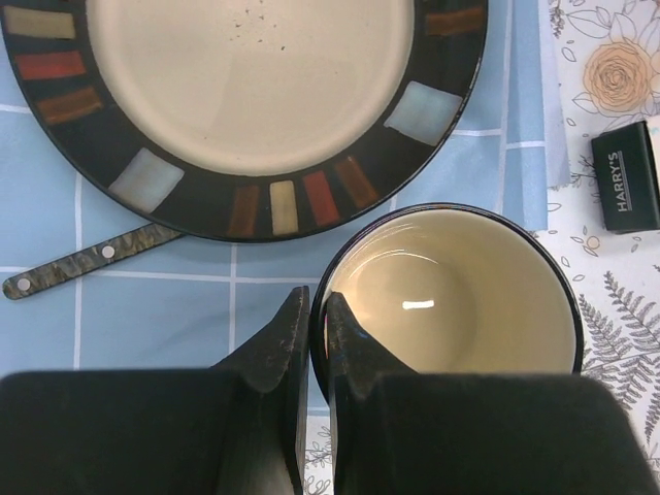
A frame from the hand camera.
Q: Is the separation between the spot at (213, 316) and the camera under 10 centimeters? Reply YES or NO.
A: NO.
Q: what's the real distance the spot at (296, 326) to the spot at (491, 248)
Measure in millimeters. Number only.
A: 79
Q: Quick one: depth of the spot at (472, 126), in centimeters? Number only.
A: 21.1
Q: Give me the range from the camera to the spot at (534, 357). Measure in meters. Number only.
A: 0.139
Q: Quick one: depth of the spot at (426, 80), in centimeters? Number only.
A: 19.6
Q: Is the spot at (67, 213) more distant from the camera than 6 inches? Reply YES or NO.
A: YES.
